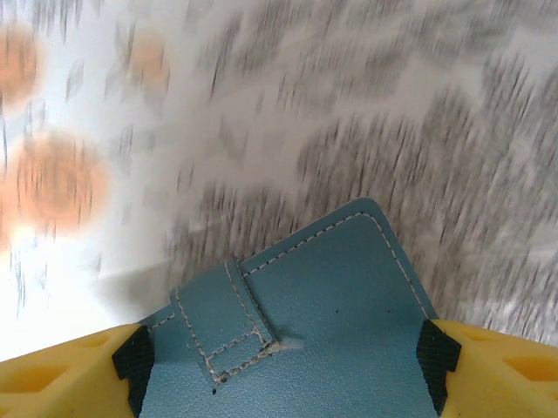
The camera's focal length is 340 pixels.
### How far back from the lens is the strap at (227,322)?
98 mm.

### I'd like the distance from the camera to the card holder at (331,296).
97 mm.

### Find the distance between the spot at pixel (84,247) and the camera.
113 mm.

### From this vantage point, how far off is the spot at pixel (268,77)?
98 mm.

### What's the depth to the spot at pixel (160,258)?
111 mm.

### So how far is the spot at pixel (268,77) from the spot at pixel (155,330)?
81 mm.

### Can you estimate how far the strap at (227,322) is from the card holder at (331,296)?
31 mm.

